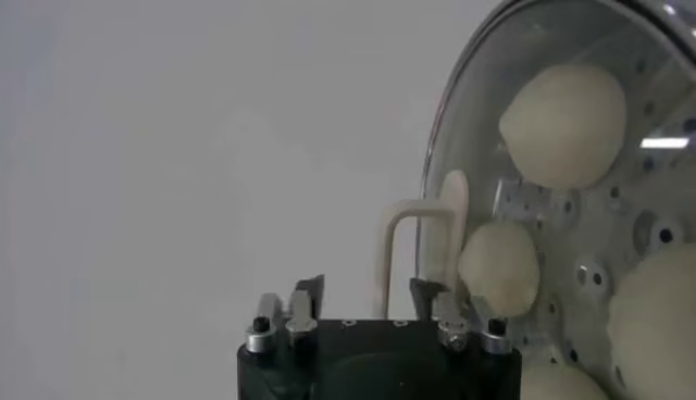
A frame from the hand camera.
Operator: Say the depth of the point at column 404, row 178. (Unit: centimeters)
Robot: It's roughly 53.7 cm from the lens.
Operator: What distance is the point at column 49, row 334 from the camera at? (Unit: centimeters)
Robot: The point at column 49, row 334 sits about 53.0 cm away.
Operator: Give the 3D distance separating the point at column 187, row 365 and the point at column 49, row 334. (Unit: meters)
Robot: I get 0.205 m.
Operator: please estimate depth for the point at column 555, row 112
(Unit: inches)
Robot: 8.0 in, roughly.
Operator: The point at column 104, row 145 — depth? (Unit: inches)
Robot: 19.5 in from the camera.
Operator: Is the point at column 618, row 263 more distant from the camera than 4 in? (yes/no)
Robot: Yes.
